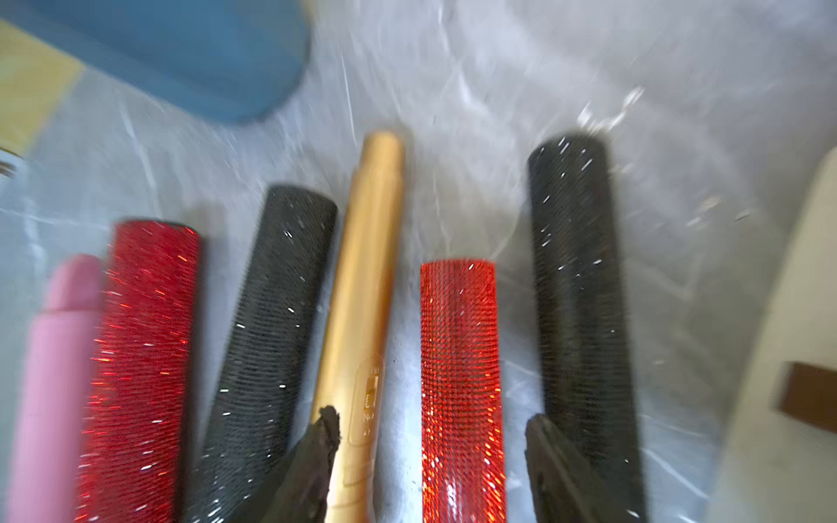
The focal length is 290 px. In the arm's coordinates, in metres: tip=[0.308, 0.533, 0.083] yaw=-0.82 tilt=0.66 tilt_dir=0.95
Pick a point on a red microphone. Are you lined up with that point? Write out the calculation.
Red microphone: at (461, 362)
Where the gripper would land if lowered straight down: (439, 400)
Offset right in the image ≈ 0.010 m
Offset up in the image ≈ 0.015 m
Image right, in the arm's axes = (cos(yaw), sin(yaw)) = (cos(-0.82), sin(-0.82)) = (0.682, -0.731)
Image up, in the arm's axes = (-sin(yaw), cos(yaw)) = (0.731, 0.682)
Move = offset right × image right + offset up × image up = 0.010 × (0.682, -0.731) + 0.015 × (0.731, 0.682) = (0.018, 0.003) m
Target = tip + move = (0.308, 0.533) + (0.018, 0.003) = (0.326, 0.536) m
Distance to move = √(0.018² + 0.003²) = 0.018 m
Lined up (within 0.02 m)? 0.018 < 0.02, so yes
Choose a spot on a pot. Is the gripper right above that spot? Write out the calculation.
Pot: at (203, 59)
Where the gripper would land if lowered straight down: (439, 400)
Offset right in the image ≈ -0.117 m
Offset up in the image ≈ 0.153 m
Image right, in the arm's axes = (cos(yaw), sin(yaw)) = (cos(-0.82), sin(-0.82)) = (0.682, -0.731)
Image up, in the arm's axes = (-sin(yaw), cos(yaw)) = (0.731, 0.682)
Move = offset right × image right + offset up × image up = -0.117 × (0.682, -0.731) + 0.153 × (0.731, 0.682) = (0.032, 0.190) m
Target = tip + move = (0.308, 0.533) + (0.032, 0.190) = (0.340, 0.723) m
Distance to move = √(0.032² + 0.190²) = 0.193 m
Lined up (within 0.02 m)? 0.193 ≥ 0.02, so no
